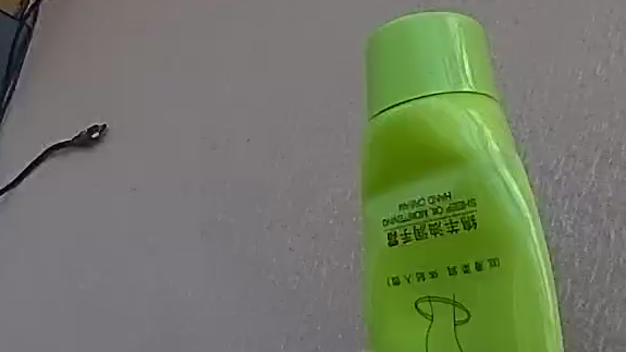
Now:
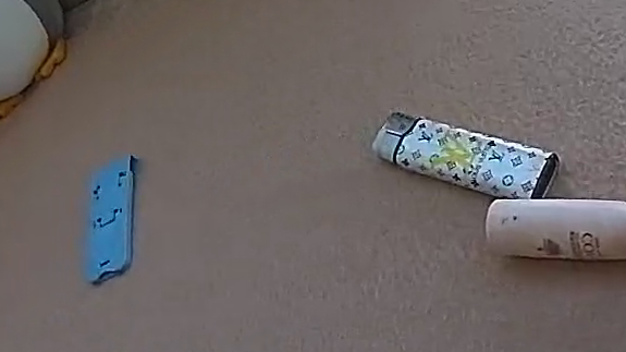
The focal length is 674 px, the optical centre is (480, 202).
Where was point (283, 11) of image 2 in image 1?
out of view
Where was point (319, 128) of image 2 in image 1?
out of view
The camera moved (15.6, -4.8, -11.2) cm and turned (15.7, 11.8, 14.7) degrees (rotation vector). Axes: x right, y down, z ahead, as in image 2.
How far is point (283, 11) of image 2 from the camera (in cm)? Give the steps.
Same point in image 1: out of view, so can't triangulate
Depth ≈ 38.3 cm
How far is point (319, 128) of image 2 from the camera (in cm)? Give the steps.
Same point in image 1: out of view, so can't triangulate
Depth ≈ 32.5 cm
